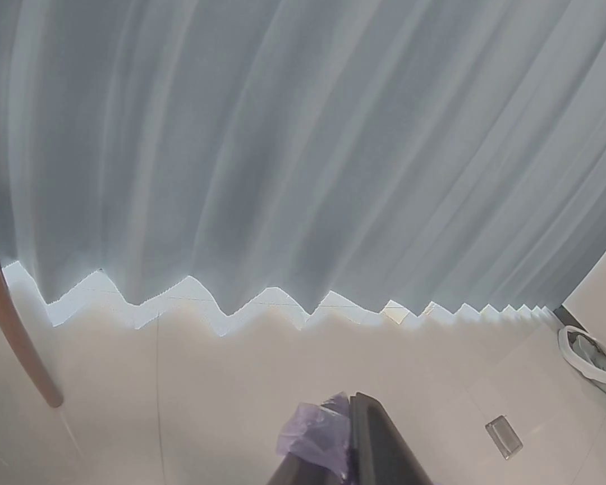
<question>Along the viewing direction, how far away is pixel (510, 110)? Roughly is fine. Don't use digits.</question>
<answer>forty-eight centimetres</answer>
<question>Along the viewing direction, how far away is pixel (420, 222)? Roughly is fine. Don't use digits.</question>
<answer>sixty-six centimetres</answer>
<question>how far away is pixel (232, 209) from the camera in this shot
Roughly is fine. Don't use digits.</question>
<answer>forty-nine centimetres</answer>
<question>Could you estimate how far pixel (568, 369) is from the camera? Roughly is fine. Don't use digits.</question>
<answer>ninety-nine centimetres</answer>
